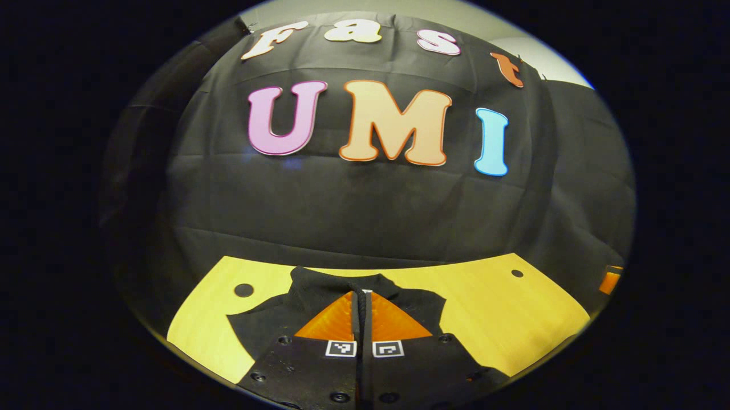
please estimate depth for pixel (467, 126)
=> roughly 0.473 metres
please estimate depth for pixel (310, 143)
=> roughly 0.480 metres
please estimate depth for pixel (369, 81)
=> roughly 0.418 metres
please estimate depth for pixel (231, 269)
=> roughly 0.355 metres
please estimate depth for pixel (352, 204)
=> roughly 0.538 metres
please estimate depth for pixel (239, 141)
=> roughly 0.472 metres
